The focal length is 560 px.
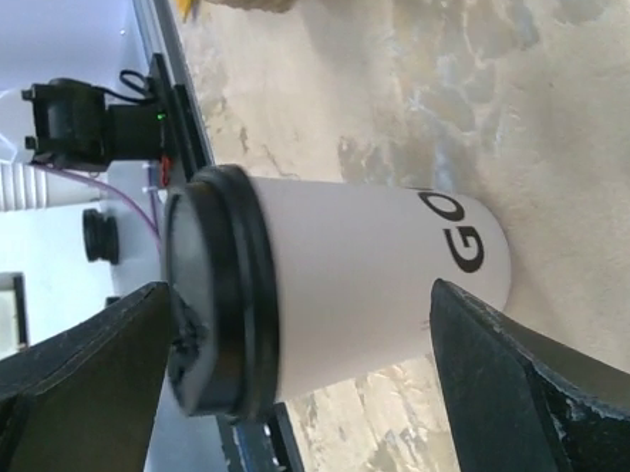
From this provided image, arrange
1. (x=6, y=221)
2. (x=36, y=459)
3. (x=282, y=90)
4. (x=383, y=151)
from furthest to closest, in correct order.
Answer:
(x=6, y=221) > (x=282, y=90) > (x=383, y=151) > (x=36, y=459)

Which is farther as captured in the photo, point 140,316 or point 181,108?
point 181,108

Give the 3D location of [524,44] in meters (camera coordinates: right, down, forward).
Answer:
(0.077, -0.070, 0.205)

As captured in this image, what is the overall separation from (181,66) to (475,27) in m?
0.440

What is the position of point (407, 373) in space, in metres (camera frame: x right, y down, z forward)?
(0.046, 0.069, 0.284)

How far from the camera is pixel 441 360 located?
137 millimetres

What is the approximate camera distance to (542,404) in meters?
0.079

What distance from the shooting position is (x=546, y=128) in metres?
0.200

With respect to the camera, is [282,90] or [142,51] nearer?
[282,90]

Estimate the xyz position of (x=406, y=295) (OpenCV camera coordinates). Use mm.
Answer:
(30, 20, 187)

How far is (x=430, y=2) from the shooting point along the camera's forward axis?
0.247 meters

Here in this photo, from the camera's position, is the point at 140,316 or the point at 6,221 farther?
the point at 6,221

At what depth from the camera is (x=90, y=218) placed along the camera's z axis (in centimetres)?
102.4

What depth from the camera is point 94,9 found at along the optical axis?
79.5 centimetres

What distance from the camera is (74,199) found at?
3.283ft

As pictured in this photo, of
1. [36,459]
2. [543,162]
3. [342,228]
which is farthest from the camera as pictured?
[543,162]

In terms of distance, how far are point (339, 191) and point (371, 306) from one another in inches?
1.65

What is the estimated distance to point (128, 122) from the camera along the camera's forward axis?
587 millimetres

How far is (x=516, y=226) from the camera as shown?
0.706ft

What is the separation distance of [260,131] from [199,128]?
0.153m

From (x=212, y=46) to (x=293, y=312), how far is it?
1.314 feet

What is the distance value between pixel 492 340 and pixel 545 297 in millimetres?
119

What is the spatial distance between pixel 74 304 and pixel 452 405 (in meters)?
2.613
